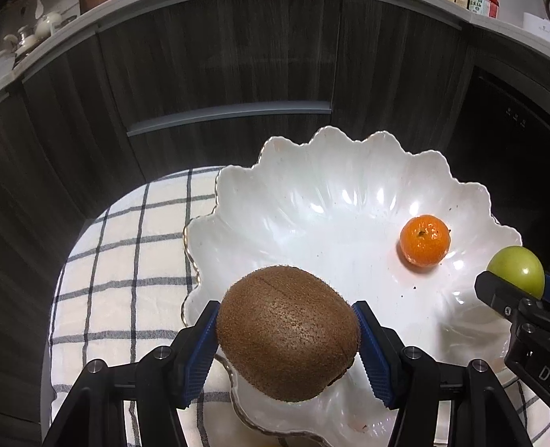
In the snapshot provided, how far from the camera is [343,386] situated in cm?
13.9

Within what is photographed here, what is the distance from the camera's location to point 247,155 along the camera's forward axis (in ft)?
2.331

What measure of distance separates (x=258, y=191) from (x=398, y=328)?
170 mm

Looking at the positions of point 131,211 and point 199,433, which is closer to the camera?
point 199,433

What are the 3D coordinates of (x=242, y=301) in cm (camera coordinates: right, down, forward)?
(-1.3, 3.0, 9.2)

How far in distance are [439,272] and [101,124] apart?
33.21 inches

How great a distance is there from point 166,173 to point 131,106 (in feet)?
0.846

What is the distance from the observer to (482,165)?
19.13 inches

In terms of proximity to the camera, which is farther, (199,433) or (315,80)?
(315,80)

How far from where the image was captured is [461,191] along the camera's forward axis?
204 millimetres

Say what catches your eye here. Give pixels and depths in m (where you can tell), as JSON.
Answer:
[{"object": "mandarin", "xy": [424, 240], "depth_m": 0.179}, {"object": "apple", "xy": [516, 269]}, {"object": "brown kiwi", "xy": [286, 332], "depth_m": 0.079}, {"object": "white checked cloth", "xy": [130, 282], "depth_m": 0.212}, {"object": "white scalloped bowl", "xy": [318, 210], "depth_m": 0.247}]

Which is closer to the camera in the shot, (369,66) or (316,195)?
(316,195)

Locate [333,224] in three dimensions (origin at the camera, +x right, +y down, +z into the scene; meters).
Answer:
(0.058, 0.001, 0.240)

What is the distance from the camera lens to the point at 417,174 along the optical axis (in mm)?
233

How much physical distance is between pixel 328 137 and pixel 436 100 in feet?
1.958

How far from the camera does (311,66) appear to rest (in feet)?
1.693

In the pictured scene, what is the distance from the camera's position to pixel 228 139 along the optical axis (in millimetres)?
664

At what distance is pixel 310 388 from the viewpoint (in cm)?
7.4
